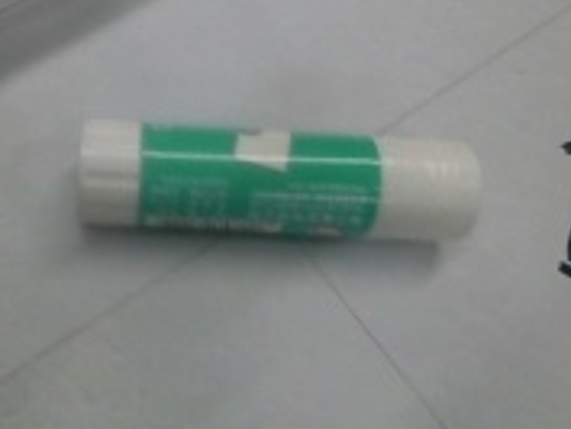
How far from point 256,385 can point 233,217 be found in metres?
0.04

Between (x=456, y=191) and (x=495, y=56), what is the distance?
68 millimetres

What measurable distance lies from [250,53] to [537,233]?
0.301 ft

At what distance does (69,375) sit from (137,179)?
4.7 centimetres

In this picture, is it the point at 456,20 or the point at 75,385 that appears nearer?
the point at 75,385

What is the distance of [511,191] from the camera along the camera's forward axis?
0.20 m

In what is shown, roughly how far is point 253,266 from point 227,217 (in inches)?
0.72

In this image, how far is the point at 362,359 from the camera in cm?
17.2

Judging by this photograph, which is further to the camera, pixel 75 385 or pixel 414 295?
pixel 414 295

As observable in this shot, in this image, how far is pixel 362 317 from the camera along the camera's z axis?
177mm

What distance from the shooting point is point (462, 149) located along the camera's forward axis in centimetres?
17.7

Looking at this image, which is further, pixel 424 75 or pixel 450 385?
pixel 424 75

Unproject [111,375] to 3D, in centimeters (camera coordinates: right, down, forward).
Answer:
(-4.0, 3.6, 15.5)

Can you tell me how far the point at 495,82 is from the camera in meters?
0.22

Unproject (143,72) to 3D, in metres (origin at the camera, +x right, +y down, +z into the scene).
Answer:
(-0.039, -0.039, 0.188)

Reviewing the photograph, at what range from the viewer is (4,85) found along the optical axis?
0.18 meters

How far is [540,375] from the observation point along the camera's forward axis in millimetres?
183

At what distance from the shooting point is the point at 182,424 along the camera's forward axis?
15.5 centimetres

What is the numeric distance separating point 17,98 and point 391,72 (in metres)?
0.11

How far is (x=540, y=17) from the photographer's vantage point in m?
0.23

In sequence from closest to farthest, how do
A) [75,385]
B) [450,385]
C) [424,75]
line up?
[75,385]
[450,385]
[424,75]

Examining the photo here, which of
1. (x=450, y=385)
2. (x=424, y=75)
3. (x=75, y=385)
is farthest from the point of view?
(x=424, y=75)

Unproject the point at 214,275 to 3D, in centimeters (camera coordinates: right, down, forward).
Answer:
(-1.8, 1.5, 17.1)
